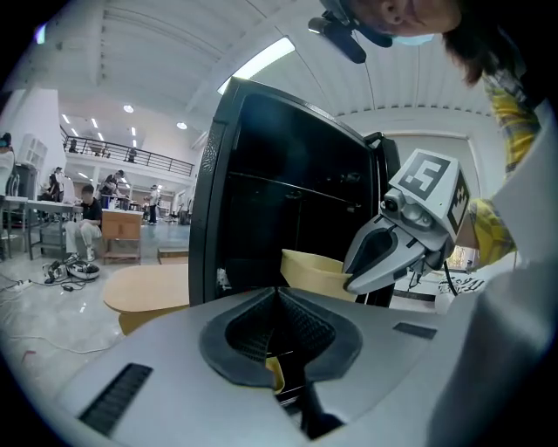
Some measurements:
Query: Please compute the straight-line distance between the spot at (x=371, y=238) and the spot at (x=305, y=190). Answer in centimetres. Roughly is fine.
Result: ~13 cm
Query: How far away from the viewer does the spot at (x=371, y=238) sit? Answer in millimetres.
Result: ~165 mm
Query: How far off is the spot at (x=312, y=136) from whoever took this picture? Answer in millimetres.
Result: ~239 mm
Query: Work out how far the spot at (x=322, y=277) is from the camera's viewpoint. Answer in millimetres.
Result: ~161 mm
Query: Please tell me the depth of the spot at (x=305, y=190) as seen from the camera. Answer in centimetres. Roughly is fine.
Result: ~22 cm
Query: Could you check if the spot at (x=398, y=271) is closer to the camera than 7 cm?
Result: No
